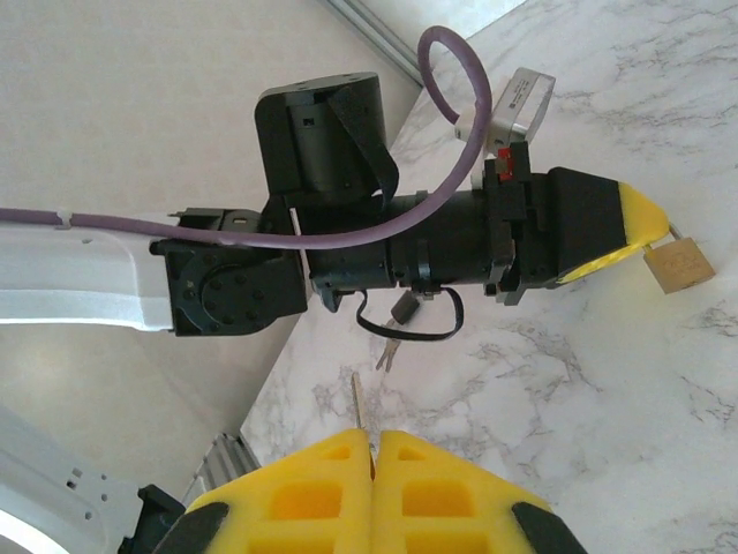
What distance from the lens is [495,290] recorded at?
0.904 ft

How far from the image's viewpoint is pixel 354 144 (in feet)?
0.757

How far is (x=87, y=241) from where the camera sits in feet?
0.787

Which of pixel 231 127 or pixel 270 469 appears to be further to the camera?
pixel 231 127

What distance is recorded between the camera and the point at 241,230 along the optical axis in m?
0.247

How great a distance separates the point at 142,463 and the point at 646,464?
691 mm

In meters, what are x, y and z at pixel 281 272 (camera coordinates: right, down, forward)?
(-0.047, -0.004, 0.244)

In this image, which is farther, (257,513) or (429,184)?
(429,184)

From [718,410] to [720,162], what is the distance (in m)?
0.153

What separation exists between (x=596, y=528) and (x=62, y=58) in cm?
77.2

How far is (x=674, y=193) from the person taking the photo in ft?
0.932

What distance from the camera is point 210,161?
70.0 cm

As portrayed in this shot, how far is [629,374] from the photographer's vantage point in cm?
24.9

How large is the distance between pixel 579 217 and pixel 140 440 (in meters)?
0.689

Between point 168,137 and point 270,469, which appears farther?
point 168,137

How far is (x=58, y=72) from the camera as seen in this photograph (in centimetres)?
60.2

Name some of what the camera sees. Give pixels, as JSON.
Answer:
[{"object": "thin key", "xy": [358, 398]}]

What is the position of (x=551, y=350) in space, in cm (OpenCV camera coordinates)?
(12.1, 4.6, 29.9)
